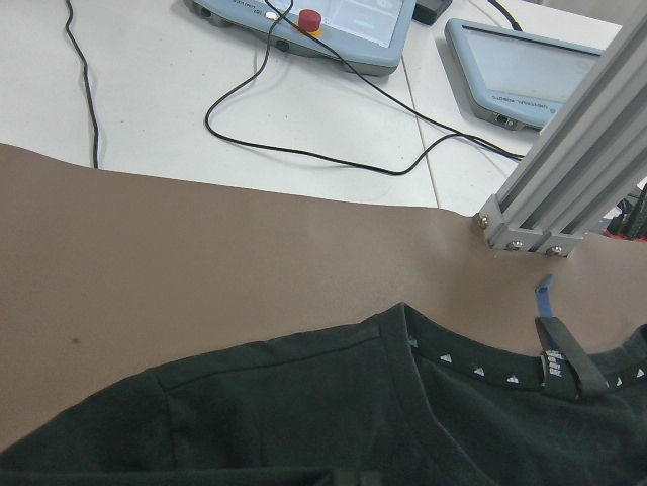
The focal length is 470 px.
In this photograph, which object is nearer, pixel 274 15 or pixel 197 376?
pixel 197 376

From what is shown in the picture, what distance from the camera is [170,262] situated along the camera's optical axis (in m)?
0.271

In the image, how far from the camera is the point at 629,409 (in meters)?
0.278

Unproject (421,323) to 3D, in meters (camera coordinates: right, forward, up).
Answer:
(0.057, 0.277, -0.046)

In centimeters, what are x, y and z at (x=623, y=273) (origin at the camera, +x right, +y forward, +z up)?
(22.4, 35.1, -2.1)

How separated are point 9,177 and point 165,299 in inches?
4.86

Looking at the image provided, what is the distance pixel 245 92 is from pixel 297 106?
6.3 cm

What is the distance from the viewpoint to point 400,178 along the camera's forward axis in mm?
520

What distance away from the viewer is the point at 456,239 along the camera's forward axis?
33.1 cm

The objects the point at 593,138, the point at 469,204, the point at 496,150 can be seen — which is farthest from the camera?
the point at 496,150

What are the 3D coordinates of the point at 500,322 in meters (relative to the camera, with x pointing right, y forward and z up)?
(0.113, 0.300, -0.049)

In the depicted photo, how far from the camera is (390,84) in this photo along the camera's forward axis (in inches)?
24.60

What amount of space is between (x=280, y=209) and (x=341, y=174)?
20.2cm

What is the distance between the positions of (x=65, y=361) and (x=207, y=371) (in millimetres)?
69

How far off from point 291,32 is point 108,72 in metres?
0.222

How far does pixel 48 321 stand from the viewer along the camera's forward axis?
235mm

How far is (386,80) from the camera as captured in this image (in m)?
0.629

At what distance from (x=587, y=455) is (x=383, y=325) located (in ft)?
0.428

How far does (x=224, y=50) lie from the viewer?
0.587 m

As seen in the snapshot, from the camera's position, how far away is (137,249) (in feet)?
0.889

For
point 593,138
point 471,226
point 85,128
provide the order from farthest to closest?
point 85,128, point 471,226, point 593,138

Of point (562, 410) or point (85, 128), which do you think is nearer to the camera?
point (562, 410)

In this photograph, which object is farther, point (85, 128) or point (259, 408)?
point (85, 128)
